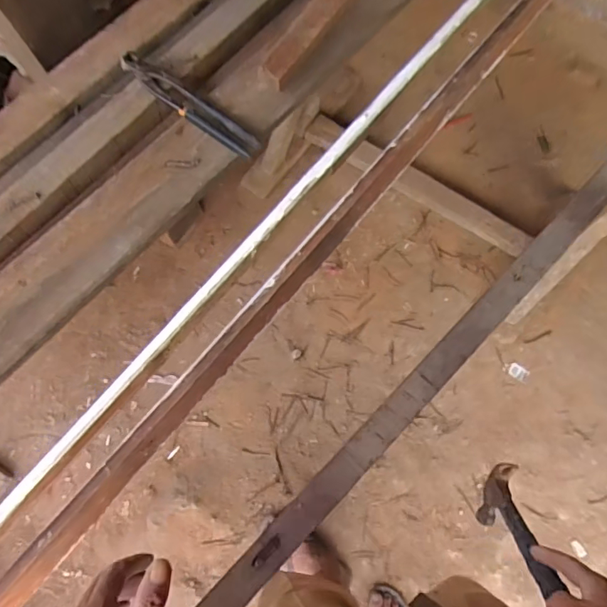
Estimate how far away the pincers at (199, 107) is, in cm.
65.5
